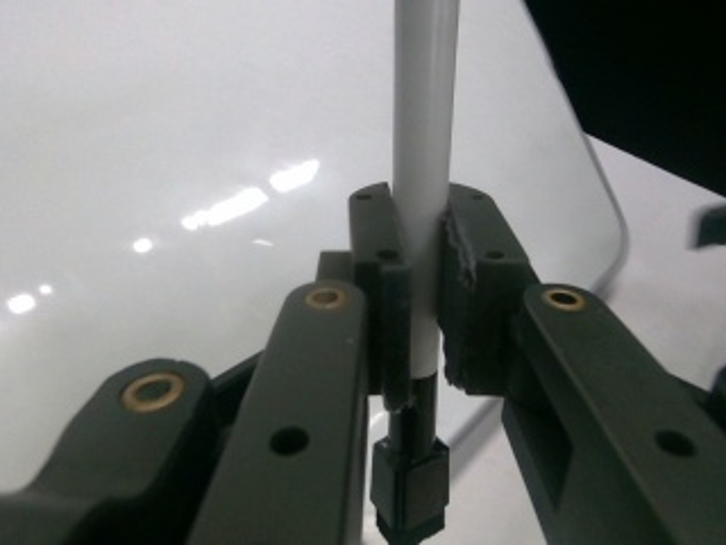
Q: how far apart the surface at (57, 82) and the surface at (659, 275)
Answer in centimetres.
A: approximately 40.6 cm
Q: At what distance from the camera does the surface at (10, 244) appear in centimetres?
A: approximately 15.9 cm
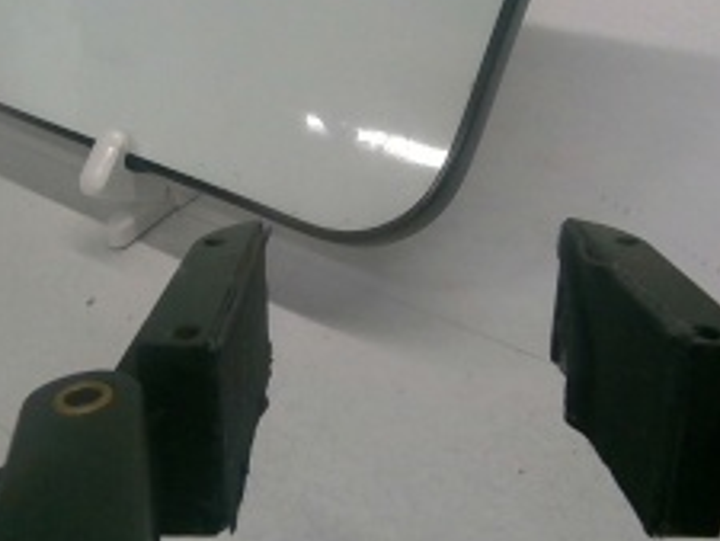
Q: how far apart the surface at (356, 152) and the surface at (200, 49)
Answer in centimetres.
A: approximately 6.7 cm
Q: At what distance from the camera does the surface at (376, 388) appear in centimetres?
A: approximately 19.0 cm
